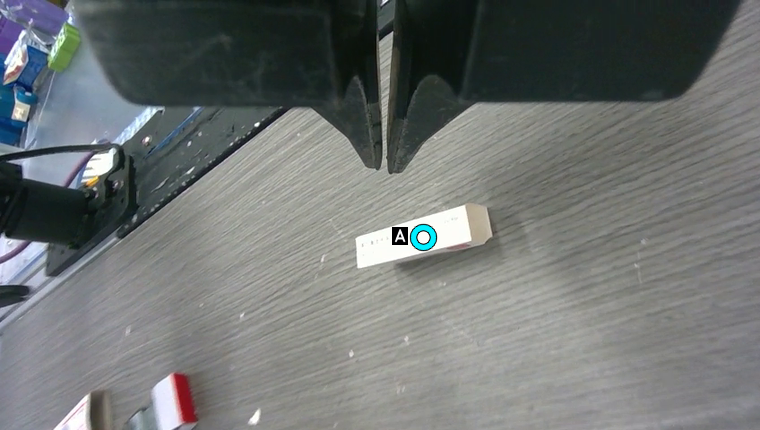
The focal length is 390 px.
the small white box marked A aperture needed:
1.5 centimeters
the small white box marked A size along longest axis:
6.1 centimeters
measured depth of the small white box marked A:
15.7 centimeters
